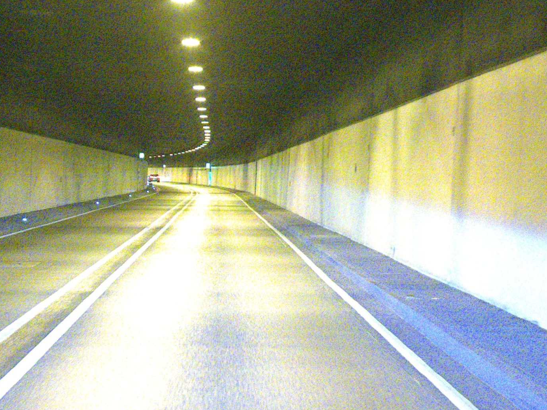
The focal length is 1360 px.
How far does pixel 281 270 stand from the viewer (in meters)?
23.3

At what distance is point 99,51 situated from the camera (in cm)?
3619

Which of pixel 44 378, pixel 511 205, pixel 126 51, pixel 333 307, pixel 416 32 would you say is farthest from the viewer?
pixel 126 51

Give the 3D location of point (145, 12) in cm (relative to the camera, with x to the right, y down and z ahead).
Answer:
(-257, -384, 2708)

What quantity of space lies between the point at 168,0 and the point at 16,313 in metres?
11.3

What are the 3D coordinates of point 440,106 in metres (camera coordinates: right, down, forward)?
(2.45, -1.44, 19.92)

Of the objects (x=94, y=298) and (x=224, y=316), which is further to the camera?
(x=94, y=298)

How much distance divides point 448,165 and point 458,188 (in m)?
0.82

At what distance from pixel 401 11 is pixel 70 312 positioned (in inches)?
464

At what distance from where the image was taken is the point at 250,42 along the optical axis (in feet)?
109

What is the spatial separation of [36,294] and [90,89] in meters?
35.2

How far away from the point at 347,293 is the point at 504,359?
7719 mm

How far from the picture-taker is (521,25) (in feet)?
48.0

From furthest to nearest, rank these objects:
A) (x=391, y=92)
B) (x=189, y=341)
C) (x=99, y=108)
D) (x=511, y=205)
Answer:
1. (x=99, y=108)
2. (x=391, y=92)
3. (x=511, y=205)
4. (x=189, y=341)

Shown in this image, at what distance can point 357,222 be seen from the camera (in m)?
31.5

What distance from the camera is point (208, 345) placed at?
12.7 metres

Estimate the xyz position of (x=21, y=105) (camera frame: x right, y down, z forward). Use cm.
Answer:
(-779, -306, 4178)

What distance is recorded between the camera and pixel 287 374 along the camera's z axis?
10962 millimetres

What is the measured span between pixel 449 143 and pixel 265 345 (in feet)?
23.4

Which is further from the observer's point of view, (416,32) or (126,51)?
(126,51)

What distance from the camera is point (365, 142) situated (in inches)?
1204

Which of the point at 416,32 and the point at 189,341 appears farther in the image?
the point at 416,32

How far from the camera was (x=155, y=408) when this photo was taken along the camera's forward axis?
30.2 ft
